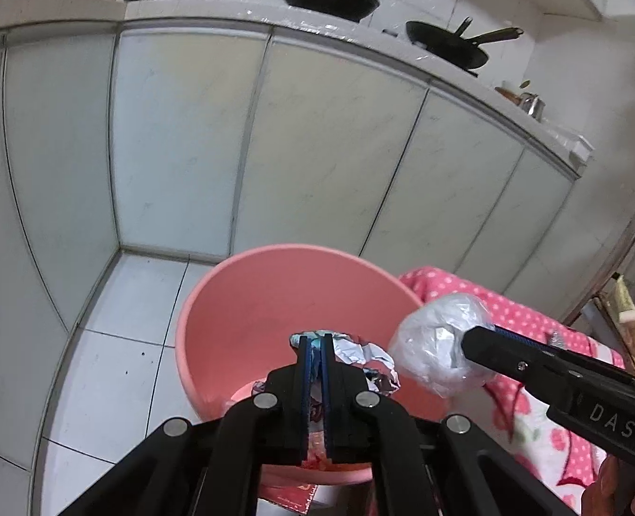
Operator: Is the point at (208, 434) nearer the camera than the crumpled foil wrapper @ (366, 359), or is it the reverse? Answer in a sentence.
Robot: Looking at the point at (208, 434) and the crumpled foil wrapper @ (366, 359), what sits nearer the lens is the point at (208, 434).
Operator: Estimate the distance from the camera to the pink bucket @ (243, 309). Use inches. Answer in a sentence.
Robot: Relative to the camera, the pink bucket @ (243, 309) sits at a depth of 11.4 in.
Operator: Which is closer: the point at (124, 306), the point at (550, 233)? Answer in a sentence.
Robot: Measured from the camera, the closer of the point at (124, 306) and the point at (550, 233) is the point at (124, 306).
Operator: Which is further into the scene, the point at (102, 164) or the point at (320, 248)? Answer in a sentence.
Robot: Of the point at (102, 164) and the point at (320, 248), the more remote from the camera is the point at (102, 164).
